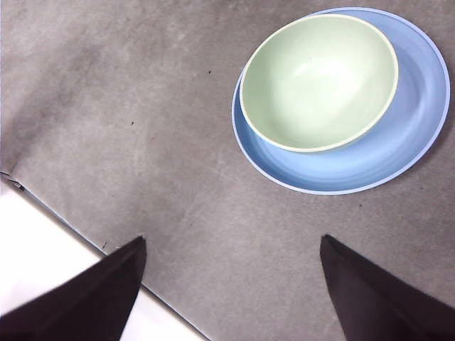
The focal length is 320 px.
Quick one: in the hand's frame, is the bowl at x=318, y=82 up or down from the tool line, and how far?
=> up 3.4 cm
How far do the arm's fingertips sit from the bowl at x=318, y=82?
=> approx. 27.6 cm
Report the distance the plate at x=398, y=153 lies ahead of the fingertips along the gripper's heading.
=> approx. 17.3 cm
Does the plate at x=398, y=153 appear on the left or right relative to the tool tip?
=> right
